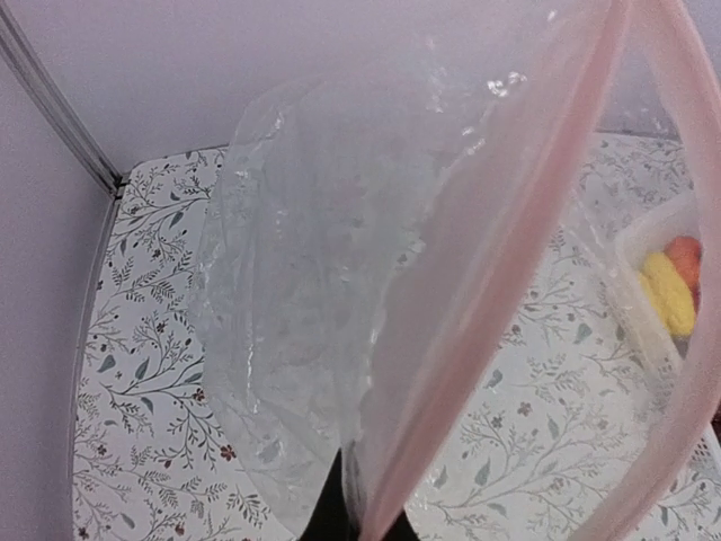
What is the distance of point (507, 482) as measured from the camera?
0.341 m

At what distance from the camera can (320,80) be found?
49.8 centimetres

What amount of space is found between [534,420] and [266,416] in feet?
0.966

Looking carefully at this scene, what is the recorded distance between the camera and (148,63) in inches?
16.72

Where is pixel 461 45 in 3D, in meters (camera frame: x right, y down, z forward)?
(0.135, -0.287, 0.432)

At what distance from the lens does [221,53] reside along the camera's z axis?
0.435 m

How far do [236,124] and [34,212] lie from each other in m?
0.336

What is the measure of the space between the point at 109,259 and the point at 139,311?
4.53 inches

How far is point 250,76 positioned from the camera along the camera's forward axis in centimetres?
47.6

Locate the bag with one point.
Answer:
[305,283]

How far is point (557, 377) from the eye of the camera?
1.274 ft

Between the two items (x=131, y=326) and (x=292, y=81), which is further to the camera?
(x=292, y=81)

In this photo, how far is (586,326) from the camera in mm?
412

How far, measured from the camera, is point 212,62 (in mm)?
445

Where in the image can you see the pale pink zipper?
(507,259)

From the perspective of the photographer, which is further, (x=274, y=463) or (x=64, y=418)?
(x=64, y=418)

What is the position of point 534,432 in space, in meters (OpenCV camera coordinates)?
(0.194, 0.182, 0.363)

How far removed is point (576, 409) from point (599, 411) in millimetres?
33
